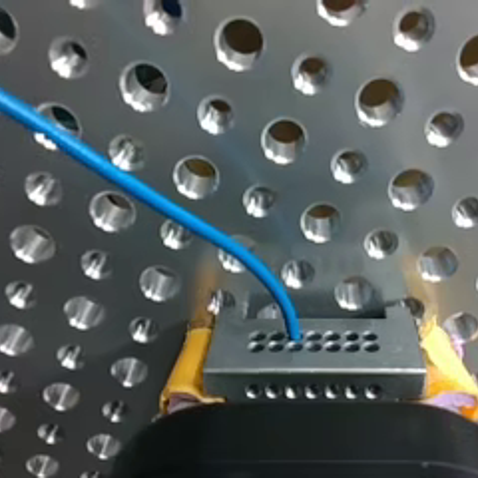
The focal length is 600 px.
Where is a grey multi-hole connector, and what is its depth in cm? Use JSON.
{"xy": [355, 361], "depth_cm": 11.3}
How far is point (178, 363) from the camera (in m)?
0.123
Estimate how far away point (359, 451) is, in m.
0.077
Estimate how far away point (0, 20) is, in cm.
11.1
